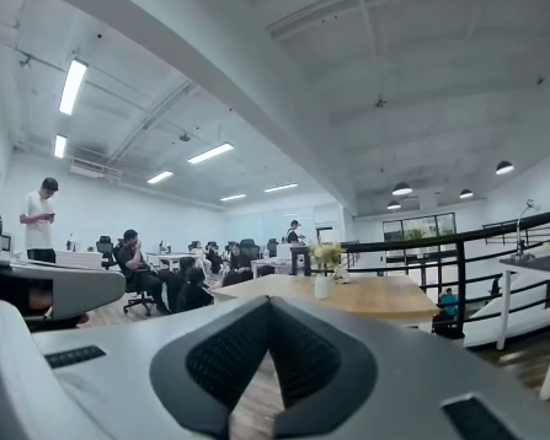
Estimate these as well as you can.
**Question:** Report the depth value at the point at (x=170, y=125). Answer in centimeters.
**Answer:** 343.9 cm

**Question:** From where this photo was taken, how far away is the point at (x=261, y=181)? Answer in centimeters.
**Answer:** 704.0 cm

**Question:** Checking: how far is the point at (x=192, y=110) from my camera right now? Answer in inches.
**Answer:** 120.0 in

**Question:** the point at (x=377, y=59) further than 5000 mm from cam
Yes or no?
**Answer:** no

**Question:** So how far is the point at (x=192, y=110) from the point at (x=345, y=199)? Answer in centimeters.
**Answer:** 422.0 cm

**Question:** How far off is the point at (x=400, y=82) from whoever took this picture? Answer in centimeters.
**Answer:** 241.6 cm

